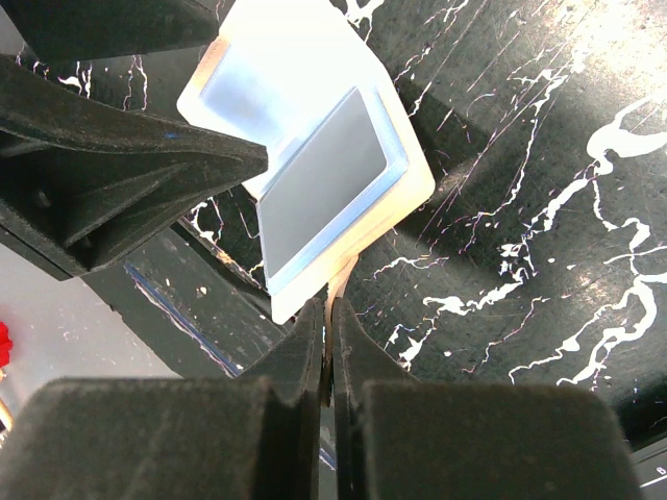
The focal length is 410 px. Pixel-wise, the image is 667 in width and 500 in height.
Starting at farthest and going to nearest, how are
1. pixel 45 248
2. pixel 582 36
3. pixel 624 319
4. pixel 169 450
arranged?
pixel 624 319 > pixel 582 36 > pixel 45 248 > pixel 169 450

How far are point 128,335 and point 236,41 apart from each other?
0.887 ft

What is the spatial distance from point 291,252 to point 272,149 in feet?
0.212

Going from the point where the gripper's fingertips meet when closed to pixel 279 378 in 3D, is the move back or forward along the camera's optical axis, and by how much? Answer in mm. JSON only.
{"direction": "back", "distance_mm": 72}

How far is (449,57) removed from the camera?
0.174 meters

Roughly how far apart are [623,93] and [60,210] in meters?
0.202

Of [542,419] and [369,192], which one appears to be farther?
[369,192]

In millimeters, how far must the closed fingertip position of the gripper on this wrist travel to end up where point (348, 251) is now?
25

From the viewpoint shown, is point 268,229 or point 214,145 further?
point 268,229

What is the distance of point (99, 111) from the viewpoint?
108mm

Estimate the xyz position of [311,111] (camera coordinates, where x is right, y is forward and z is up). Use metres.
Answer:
(-0.011, 0.202, 0.071)

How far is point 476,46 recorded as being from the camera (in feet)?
0.553

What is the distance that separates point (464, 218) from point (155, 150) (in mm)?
137

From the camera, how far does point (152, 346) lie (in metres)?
0.348

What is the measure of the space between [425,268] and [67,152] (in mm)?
161

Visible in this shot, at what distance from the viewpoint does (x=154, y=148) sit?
0.120 meters

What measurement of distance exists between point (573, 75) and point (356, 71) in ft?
0.293

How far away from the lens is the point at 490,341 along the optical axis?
20.9 centimetres

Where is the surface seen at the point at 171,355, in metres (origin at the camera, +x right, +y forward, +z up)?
(-0.136, 0.340, -0.085)

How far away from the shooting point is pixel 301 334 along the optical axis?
0.106m

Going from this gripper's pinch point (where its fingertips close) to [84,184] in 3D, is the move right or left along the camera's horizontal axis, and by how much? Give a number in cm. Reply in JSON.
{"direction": "left", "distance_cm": 7.6}

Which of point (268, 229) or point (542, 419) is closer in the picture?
point (542, 419)

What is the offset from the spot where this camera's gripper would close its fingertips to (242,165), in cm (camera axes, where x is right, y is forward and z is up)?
(-3.4, 0.7, 5.4)

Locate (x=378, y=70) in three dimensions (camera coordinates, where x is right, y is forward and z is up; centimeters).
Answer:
(2.0, 18.4, 8.3)

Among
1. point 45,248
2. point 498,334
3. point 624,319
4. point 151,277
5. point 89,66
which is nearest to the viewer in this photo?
point 45,248

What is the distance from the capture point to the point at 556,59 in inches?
6.22

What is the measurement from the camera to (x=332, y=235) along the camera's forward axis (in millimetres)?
167
